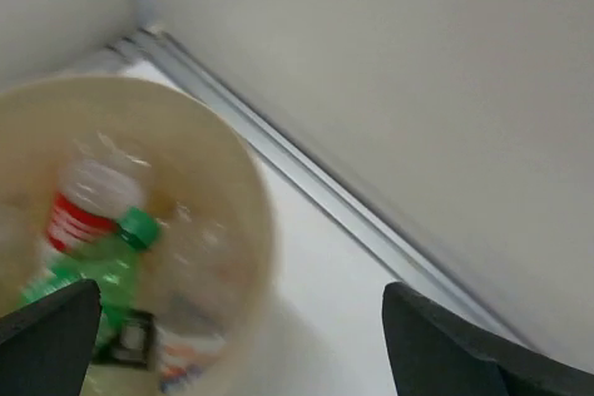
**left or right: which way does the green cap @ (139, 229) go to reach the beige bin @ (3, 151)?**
left

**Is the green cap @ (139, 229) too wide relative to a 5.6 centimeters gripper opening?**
nope

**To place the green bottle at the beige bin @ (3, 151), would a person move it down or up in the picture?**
up

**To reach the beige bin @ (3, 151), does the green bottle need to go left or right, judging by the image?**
left

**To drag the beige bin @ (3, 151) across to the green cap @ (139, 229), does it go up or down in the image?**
down

